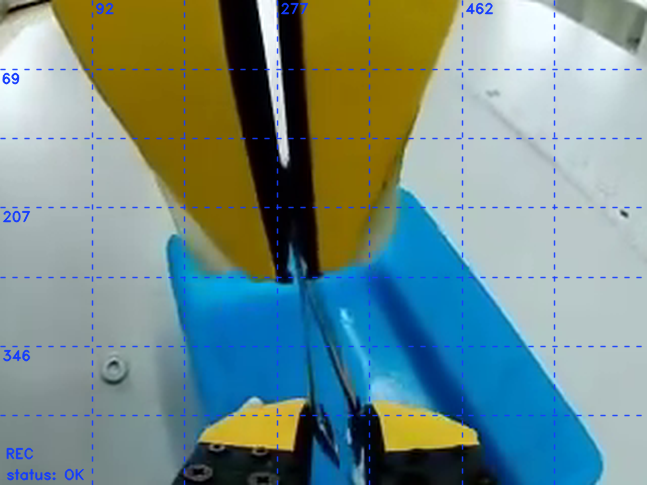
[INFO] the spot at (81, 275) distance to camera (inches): 8.9
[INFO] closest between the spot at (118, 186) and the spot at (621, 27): spot at (118, 186)
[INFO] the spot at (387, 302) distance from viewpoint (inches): 8.9
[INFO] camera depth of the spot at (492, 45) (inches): 21.7
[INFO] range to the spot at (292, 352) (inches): 8.0
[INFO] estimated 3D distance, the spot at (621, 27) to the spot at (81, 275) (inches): 131.8
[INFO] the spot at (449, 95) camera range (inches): 16.2
